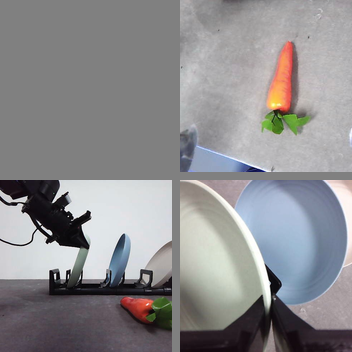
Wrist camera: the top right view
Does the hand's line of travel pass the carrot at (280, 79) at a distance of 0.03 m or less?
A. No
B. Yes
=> A.
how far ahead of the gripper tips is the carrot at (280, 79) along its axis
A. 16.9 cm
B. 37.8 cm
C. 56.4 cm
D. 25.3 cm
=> D.
